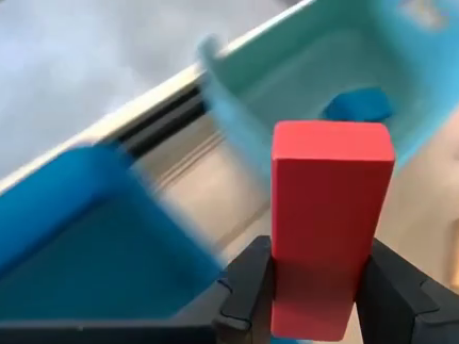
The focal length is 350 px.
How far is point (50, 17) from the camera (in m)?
1.290
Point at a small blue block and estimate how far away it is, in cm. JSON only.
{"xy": [360, 104], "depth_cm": 28.4}
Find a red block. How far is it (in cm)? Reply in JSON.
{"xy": [332, 157], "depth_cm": 7.1}
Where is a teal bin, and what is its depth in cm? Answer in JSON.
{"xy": [350, 45], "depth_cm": 33.3}
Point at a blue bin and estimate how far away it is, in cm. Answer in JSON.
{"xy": [71, 250], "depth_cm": 22.9}
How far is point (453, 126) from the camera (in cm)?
32.7
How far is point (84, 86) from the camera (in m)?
1.224
